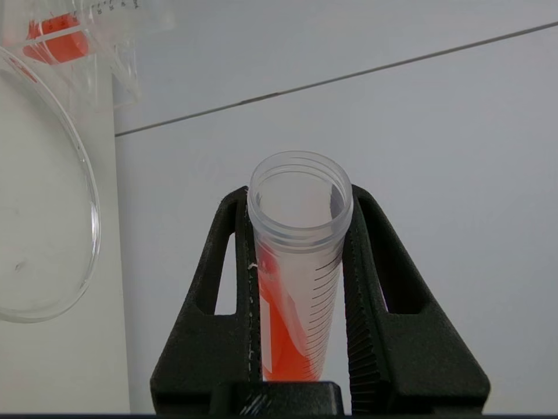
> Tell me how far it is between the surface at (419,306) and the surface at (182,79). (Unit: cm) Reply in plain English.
Going straight from the surface at (419,306) to the surface at (182,79) covers 44.3 cm.
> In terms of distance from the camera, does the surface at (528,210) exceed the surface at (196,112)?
no
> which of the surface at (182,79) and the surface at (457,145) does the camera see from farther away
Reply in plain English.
When the surface at (182,79) and the surface at (457,145) are compared by camera distance, the farther is the surface at (182,79).
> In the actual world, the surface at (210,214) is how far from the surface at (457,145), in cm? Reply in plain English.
The estimated distance from the surface at (457,145) to the surface at (210,214) is 26.2 cm.
